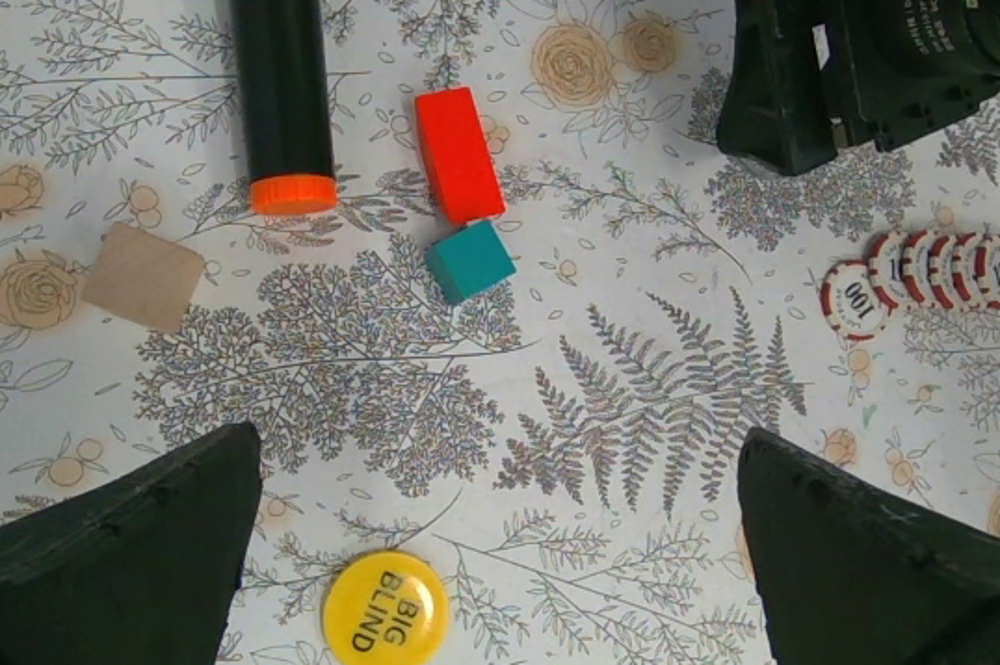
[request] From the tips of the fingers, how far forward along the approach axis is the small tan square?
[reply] 11.7 cm
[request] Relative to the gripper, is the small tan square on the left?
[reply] Yes
